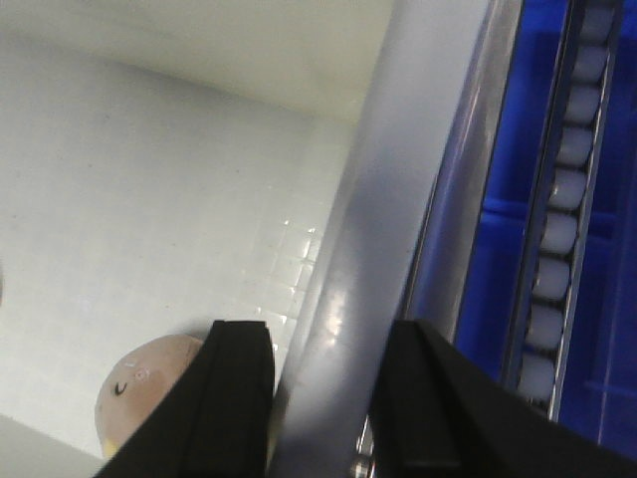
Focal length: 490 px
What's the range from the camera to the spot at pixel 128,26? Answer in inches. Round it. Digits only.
11

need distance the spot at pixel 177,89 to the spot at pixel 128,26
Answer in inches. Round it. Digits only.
3

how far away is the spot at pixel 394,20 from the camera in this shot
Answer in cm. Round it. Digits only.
11

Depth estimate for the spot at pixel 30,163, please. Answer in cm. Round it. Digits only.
36

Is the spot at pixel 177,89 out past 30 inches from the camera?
no

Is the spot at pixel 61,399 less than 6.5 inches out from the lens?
no

